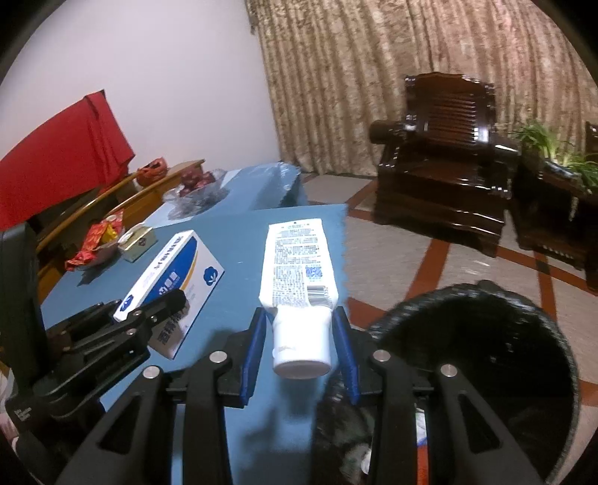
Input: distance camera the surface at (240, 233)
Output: Approximately 53.4 cm.
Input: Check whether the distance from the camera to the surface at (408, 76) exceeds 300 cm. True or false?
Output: false
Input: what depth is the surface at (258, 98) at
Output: Approximately 208.5 cm.
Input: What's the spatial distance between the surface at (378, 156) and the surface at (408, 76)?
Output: About 86.3 cm, straight-line.
